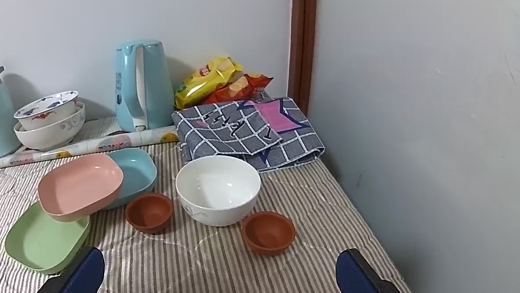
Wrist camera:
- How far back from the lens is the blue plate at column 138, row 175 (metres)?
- 0.489 metres
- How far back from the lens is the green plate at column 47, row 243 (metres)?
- 0.357 metres
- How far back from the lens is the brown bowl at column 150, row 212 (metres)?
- 0.408 metres
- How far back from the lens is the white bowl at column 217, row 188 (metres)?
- 0.433 metres
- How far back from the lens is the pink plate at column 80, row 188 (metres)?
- 0.417 metres
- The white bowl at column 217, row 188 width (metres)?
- 0.118 metres
